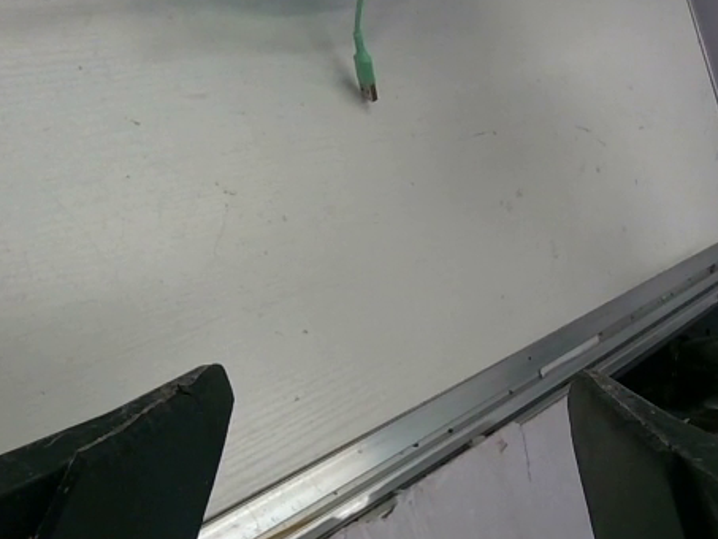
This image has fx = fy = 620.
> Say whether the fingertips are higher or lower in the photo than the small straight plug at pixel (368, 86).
Lower.
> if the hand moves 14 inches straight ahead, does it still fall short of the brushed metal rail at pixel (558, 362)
No.
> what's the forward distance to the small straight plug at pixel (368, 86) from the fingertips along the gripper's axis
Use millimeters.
274 millimeters.
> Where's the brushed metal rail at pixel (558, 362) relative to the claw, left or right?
Right.
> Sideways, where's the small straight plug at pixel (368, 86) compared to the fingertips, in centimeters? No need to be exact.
Left 3 centimeters.
